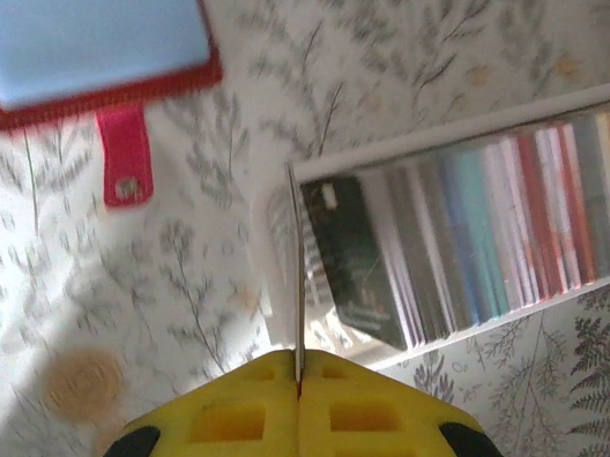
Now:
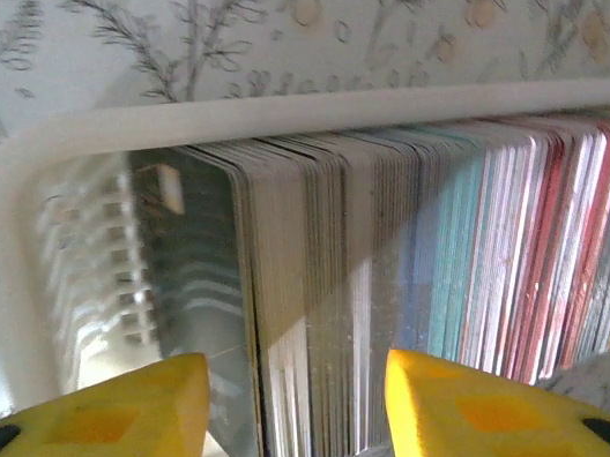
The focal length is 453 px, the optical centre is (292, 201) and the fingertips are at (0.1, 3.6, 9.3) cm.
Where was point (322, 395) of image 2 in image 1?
[421, 292]
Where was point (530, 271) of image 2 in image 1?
[532, 213]
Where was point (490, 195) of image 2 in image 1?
[487, 172]
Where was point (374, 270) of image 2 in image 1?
[431, 218]
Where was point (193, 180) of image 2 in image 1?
[340, 185]
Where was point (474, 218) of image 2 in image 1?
[482, 185]
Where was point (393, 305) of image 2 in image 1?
[447, 237]
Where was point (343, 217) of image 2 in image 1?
[408, 193]
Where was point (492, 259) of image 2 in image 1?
[502, 207]
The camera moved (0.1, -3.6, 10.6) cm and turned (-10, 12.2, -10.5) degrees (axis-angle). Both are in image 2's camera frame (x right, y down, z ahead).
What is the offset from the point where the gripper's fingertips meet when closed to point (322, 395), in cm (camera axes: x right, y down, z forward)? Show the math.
Match in image 1: (421, 292)
Lens distortion: small
With the camera's turn undone = (421, 292) rotated by (10, -12.2, 10.5) degrees = (309, 222)
Parallax in y = 222 - 395 = -173 px
Pixels from centre = 222 - 201 = 21 px
Depth = (focal length * move down - pixels from centre * move ahead) / parallax = (453 * (-3.6) - 21 * 10.6) / (-173) = (-1630.8 - 222.6) / (-173) = -1853.4 / (-173) = 10.7 cm
Right of the camera = (x - centre x) * depth / focal length = (322 - 292) * 10.7 / 453 = 0.7 cm
Down from the camera = (y - centre y) * depth / focal length = (395 - 201) * 10.7 / 453 = 4.6 cm
Offset = (right, down, depth) - fingertips = (0.7, 4.6, 10.7) - (0.1, 3.6, 9.3) = (0.6, 1.0, 1.4) cm
Between the fingers? maybe
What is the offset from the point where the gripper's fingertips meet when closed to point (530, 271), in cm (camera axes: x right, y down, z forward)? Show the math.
Match in image 1: (532, 213)
Lens distortion: small
With the camera's turn undone = (532, 213) rotated by (10, -12.2, 10.5) degrees = (422, 168)
Parallax in x = 422 - 530 = -108 px
Pixels from centre = 422 - 292 = 130 px
Depth = (focal length * move right - pixels from centre * move ahead) / parallax = (453 * 0.1 - 130 * 10.6) / (-108) = (45.3 - 1378) / (-108) = -1332.7 / (-108) = 12.3 cm
Right of the camera = (x - centre x) * depth / focal length = (530 - 292) * 12.3 / 453 = 6.5 cm
Down from the camera = (y - centre y) * depth / focal length = (271 - 201) * 12.3 / 453 = 1.9 cm
Offset = (right, down, depth) - fingertips = (6.5, 1.9, 12.3) - (0.1, 3.6, 9.3) = (6.4, -1.7, 3.0) cm
Between the fingers? no
